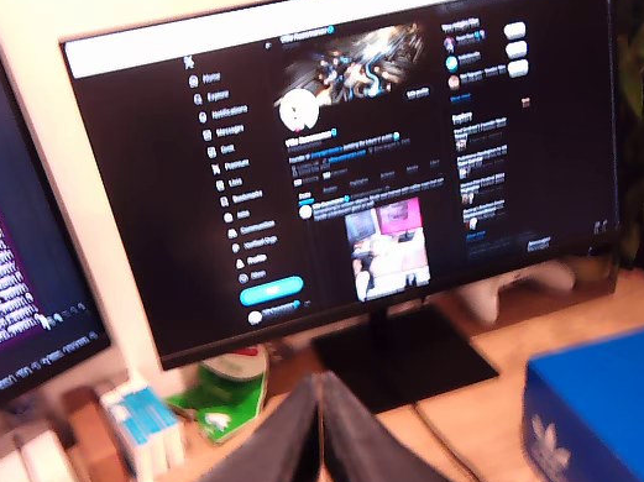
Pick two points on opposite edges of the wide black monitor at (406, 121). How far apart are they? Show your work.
True size ≈ 53.2 cm
Edge pixels: (111, 207), (611, 63)
Size in pixels = √((611 - 111)² + (207 - 63)²) = 520 px
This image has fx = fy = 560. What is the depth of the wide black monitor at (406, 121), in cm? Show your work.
Depth = focal length × true size / size in pixels = 560 × 53.2 / 520 = 57.3 cm
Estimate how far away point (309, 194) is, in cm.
56.1
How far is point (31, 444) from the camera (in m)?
0.582
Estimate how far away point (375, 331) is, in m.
0.746
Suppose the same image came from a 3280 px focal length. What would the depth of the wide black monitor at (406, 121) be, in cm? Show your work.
Depth = focal length × true size / size in pixels = 3280 × 53.2 / 520 = 335.6 cm
